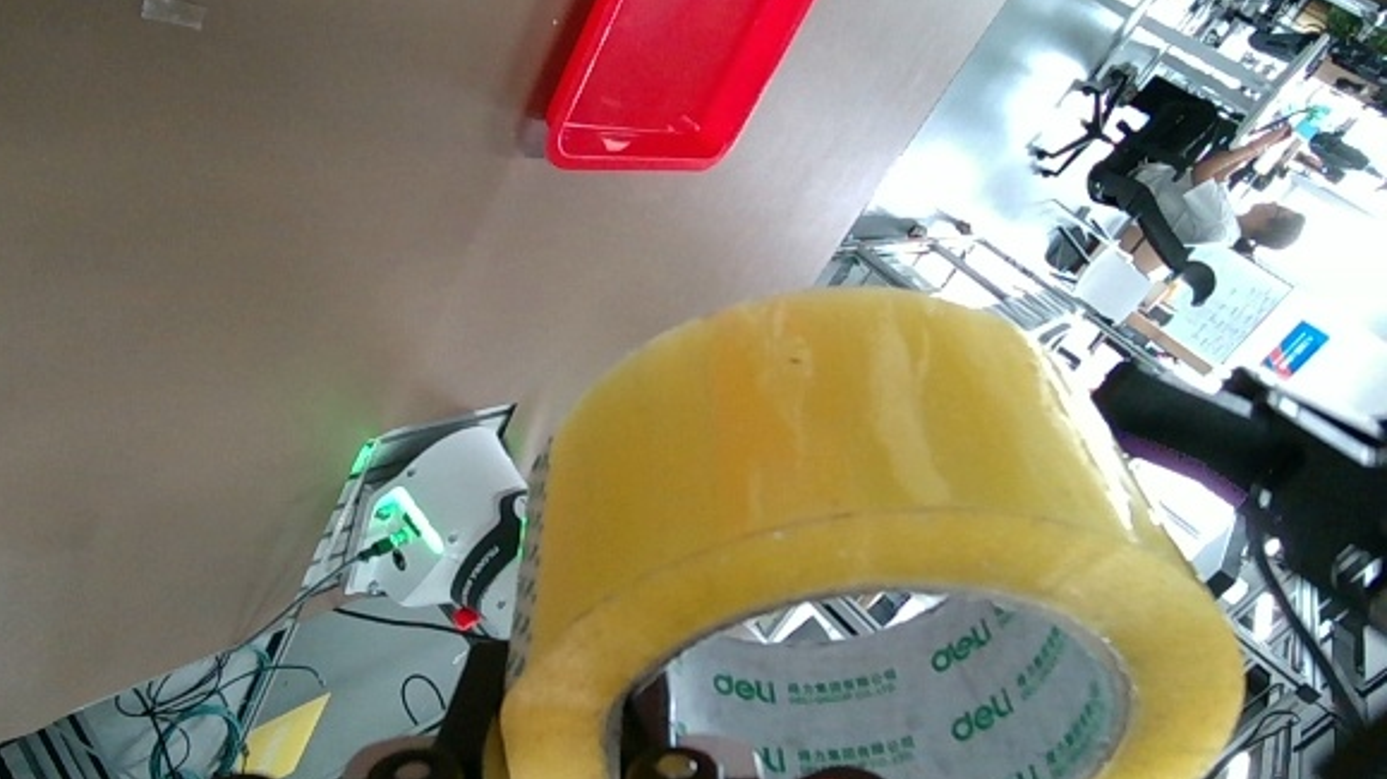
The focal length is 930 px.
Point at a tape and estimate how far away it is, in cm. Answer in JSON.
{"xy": [830, 442], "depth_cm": 11.7}
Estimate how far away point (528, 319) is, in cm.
92.1
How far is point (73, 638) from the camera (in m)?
0.735
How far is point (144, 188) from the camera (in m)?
0.524
